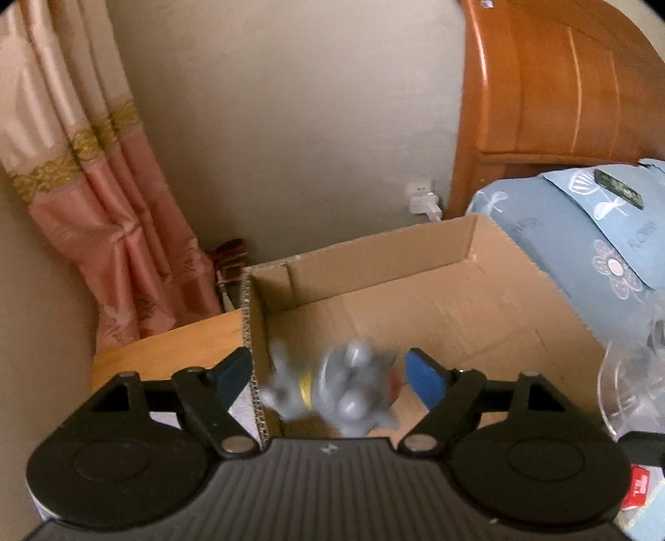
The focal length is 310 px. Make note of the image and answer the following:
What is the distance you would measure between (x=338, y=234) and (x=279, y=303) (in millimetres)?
664

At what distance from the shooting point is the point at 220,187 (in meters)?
0.73

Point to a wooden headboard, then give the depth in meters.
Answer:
[553,96], 0.515 meters

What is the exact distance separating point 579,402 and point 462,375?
208 mm

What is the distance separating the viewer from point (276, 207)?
0.82 m

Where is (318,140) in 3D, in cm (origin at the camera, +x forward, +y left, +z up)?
(71.0, 2.6, 34.4)

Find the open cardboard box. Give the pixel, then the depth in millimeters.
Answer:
[416,266], 318 millimeters

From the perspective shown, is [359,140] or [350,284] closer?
[350,284]

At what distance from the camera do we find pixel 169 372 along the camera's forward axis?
27.0 centimetres

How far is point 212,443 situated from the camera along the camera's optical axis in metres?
0.06

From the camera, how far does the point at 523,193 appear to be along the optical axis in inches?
23.97

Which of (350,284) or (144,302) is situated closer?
(350,284)

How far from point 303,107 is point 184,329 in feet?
1.88

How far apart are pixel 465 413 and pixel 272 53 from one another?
2.352 feet

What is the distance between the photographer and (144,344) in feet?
0.97

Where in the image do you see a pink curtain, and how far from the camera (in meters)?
(96, 233), 0.392 meters

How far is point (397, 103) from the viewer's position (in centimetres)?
67.4

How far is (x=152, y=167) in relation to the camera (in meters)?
0.47

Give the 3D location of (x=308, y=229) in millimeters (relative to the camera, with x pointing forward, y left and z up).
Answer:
(892, 62, 149)

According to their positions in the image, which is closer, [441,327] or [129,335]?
[441,327]
